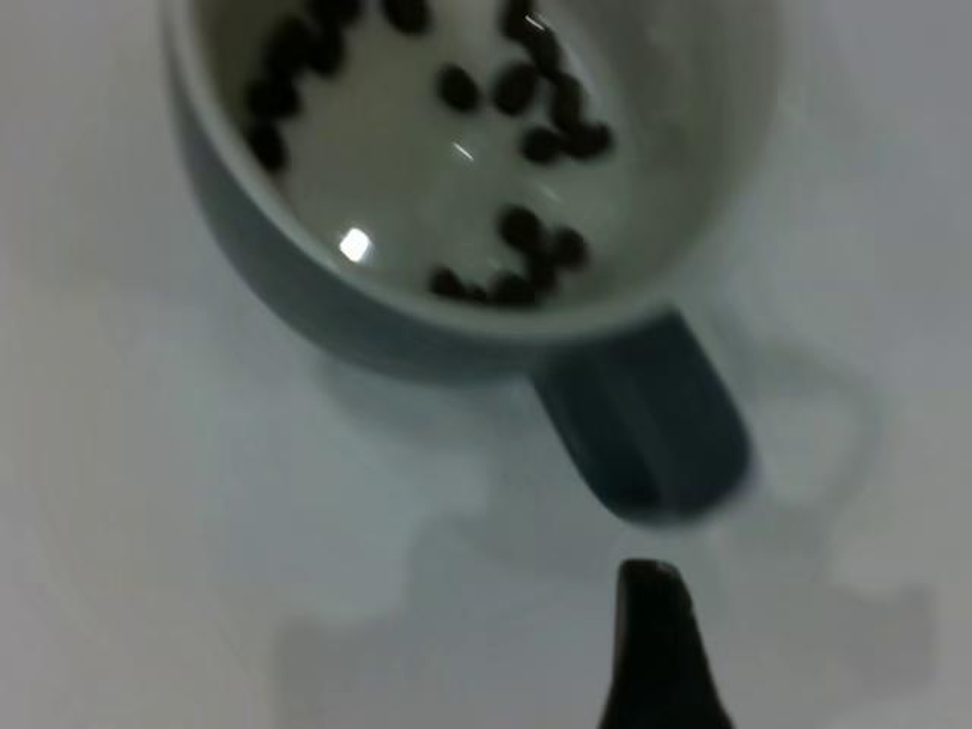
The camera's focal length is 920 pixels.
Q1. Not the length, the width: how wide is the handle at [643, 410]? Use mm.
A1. 39

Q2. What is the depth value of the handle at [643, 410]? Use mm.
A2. 206

